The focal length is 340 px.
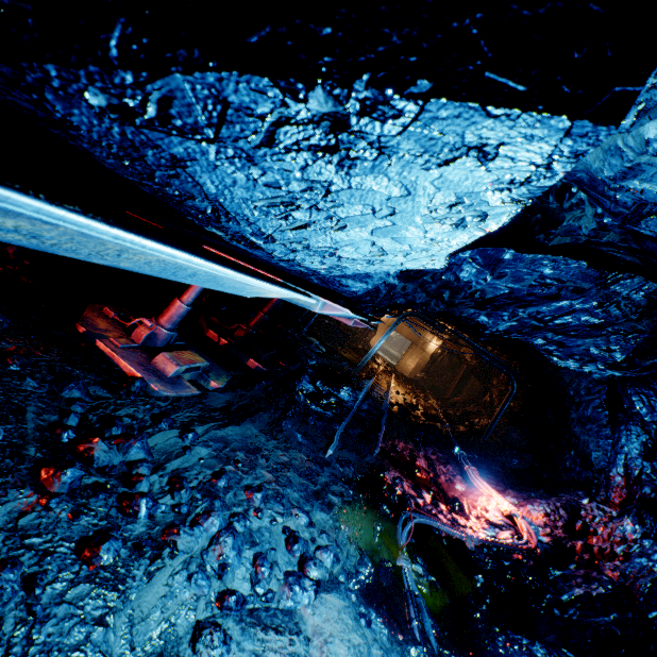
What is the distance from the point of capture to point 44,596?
186 cm

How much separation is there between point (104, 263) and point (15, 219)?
1.48ft

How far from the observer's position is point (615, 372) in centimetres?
472

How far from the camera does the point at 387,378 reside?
58.5 feet

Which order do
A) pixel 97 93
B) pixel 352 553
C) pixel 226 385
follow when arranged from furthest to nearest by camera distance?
pixel 226 385, pixel 352 553, pixel 97 93

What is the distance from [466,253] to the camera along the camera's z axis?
4.83 m

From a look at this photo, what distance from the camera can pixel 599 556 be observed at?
5.85m

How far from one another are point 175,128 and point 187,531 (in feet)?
10.2

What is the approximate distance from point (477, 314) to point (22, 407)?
5466mm

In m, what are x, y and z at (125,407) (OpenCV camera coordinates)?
(-2.19, 0.86, 3.69)

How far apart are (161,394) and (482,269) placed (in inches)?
180

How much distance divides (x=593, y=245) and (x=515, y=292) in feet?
3.62

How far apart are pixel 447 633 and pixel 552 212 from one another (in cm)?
500

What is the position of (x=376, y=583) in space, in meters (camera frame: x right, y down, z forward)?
(0.54, 2.85, 3.81)

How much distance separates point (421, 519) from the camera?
5574 mm

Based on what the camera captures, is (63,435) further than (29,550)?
Yes

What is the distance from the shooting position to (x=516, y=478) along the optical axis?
10.5 m

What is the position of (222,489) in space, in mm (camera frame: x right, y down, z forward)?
(-1099, 1673, 3543)

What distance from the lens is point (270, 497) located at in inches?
153

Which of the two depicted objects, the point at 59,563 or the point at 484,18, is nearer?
the point at 484,18

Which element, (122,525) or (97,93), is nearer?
(97,93)

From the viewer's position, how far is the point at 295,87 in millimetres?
511

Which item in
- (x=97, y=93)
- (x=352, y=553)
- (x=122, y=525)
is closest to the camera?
(x=97, y=93)
